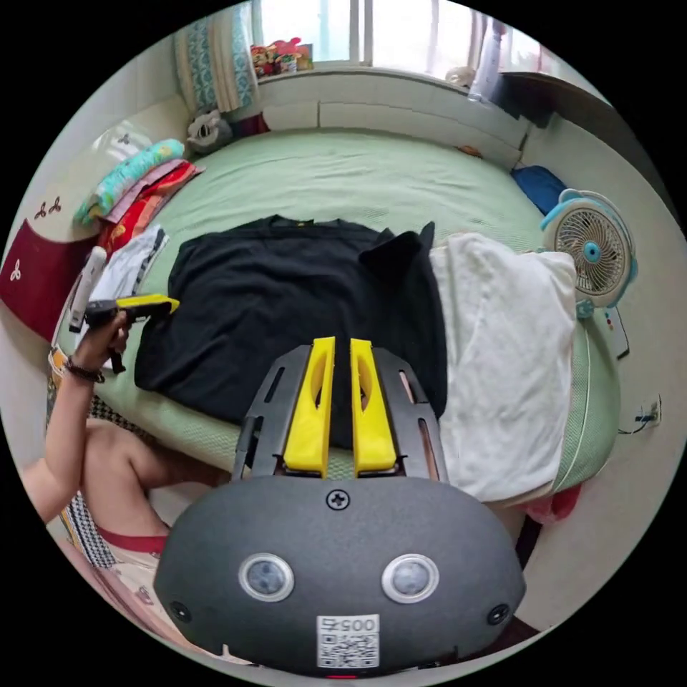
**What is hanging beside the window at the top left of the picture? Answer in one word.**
Curtain

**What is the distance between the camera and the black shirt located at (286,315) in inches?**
around 12.2 inches

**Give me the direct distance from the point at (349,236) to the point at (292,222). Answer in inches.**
around 5.3 inches

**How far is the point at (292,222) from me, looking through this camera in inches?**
around 15.0 inches

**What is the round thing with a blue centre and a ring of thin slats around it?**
An electric fan

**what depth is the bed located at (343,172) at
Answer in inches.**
around 19.9 inches

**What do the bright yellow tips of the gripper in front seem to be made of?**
They seem to be made of plastic.

